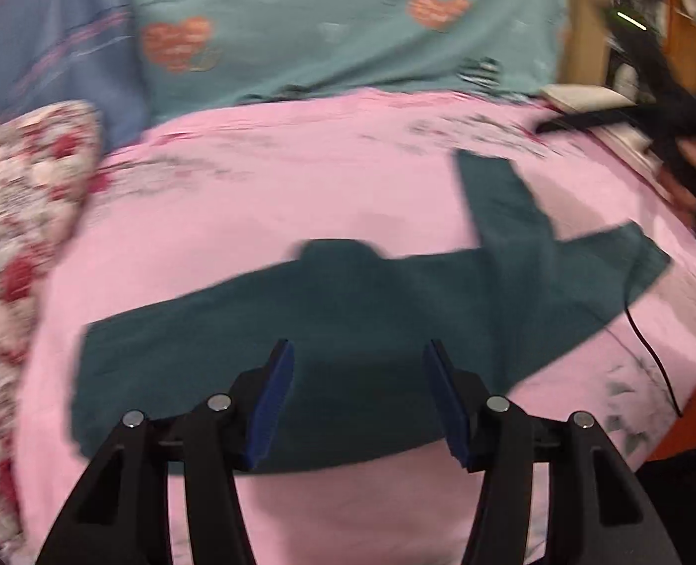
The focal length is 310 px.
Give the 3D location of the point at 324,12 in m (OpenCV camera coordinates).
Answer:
(-0.056, -0.579, 0.465)

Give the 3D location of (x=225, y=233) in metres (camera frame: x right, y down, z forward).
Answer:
(-0.140, -0.055, 0.326)

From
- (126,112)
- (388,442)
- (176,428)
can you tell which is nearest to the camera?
(176,428)

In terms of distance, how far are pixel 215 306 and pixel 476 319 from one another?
0.714ft

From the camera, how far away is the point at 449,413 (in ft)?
0.268

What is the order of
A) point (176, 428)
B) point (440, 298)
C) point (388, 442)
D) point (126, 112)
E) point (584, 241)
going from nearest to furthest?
point (176, 428) < point (388, 442) < point (440, 298) < point (584, 241) < point (126, 112)

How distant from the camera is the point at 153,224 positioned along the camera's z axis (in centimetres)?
34.3

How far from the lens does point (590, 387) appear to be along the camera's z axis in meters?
0.175

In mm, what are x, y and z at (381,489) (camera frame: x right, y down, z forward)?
(18, 124, 151)

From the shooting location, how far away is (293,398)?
0.635ft

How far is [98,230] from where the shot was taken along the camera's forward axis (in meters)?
0.343

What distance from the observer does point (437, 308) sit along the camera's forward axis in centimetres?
24.1

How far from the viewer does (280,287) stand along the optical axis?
0.258 metres

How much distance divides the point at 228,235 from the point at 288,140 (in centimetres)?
24.5

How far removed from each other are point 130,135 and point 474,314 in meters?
0.700

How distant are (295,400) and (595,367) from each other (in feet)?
0.792

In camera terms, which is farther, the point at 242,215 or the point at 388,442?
the point at 242,215

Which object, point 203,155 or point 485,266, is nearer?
point 485,266

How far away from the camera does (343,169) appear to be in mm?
410

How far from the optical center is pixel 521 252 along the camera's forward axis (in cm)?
28.1

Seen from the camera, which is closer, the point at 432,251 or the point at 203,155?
the point at 432,251

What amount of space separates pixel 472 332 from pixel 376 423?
103mm

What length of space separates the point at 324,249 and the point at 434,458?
0.669 ft
